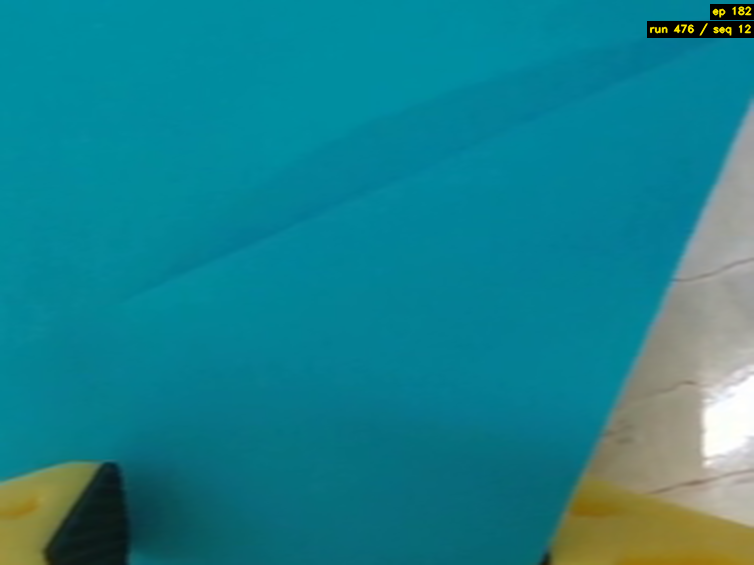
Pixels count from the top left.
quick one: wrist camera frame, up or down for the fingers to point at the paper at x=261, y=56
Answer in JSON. {"value": "up"}
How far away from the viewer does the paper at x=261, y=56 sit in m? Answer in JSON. {"value_m": 0.083}
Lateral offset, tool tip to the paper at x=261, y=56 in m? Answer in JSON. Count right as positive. {"right_m": -0.003}
